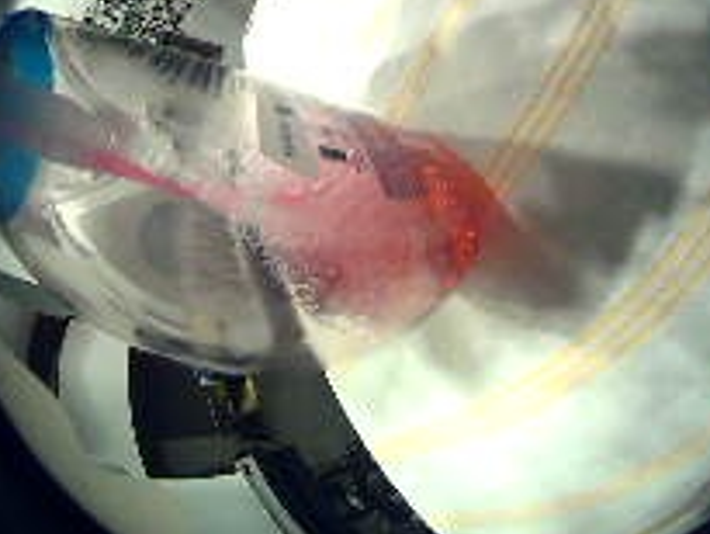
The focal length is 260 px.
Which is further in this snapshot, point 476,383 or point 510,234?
point 476,383

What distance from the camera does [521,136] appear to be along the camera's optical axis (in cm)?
7.6

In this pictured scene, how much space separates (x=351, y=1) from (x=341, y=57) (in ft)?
0.213

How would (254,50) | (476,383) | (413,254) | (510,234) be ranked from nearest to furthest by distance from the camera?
(413,254)
(510,234)
(476,383)
(254,50)

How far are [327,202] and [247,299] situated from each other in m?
0.023

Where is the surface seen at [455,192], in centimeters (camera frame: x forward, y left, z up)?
(7.9, -3.3, 2.3)

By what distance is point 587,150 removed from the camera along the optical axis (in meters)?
0.058

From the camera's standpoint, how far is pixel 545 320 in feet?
0.273

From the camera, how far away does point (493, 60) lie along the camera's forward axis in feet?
0.249

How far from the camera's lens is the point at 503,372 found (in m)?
0.100

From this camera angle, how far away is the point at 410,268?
0.216ft

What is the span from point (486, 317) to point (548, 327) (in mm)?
26

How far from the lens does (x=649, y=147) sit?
4.1 centimetres

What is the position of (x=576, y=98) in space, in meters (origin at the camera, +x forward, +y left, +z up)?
(0.055, -0.075, 0.051)

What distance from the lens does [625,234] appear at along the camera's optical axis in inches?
2.15

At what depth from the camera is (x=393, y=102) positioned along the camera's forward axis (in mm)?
130

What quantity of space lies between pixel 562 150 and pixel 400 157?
59mm

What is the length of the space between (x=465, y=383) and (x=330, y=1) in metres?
0.357

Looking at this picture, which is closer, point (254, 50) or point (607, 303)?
point (607, 303)

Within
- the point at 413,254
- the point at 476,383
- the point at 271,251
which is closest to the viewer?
the point at 271,251

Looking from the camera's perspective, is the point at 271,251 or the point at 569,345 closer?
the point at 271,251

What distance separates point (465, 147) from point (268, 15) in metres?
0.642

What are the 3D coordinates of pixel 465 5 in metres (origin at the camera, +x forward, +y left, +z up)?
(0.077, -0.051, 0.126)
